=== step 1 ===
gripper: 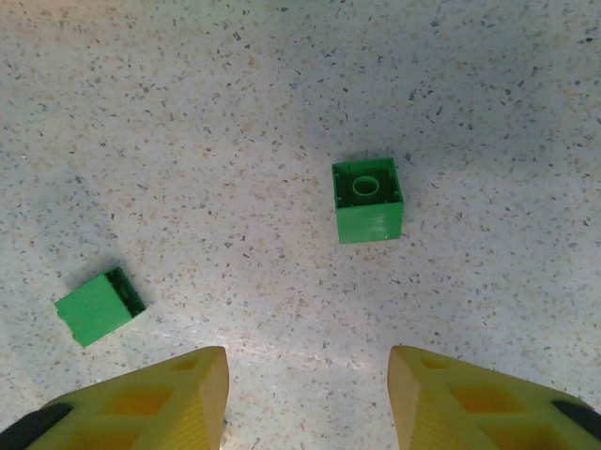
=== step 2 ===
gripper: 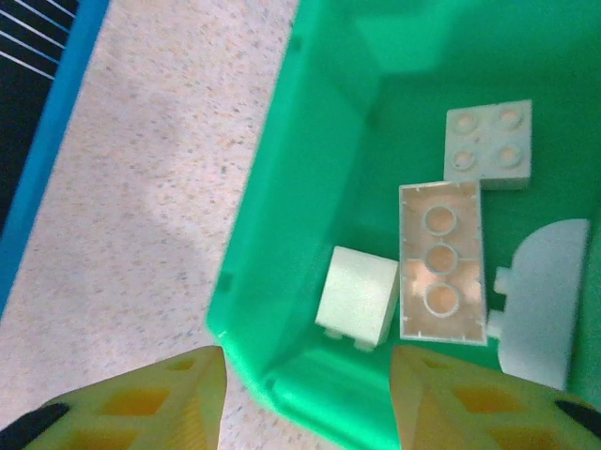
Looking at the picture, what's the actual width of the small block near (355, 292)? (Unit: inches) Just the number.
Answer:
1.3
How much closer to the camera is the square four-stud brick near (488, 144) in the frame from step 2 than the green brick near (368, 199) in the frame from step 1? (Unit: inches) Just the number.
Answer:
1.1
